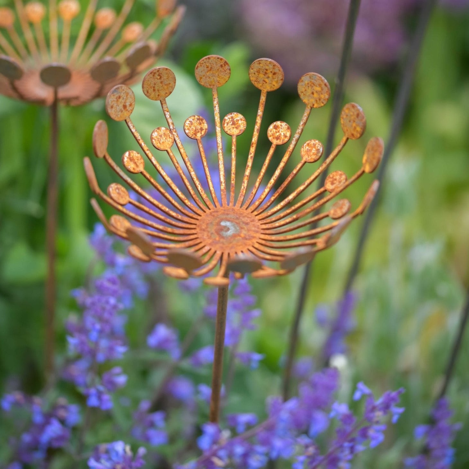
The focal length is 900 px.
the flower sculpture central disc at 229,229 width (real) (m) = 0.04
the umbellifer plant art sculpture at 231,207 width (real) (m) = 0.17
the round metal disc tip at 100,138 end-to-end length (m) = 0.02
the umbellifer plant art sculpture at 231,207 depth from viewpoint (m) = 0.55
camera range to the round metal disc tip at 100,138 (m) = 0.52
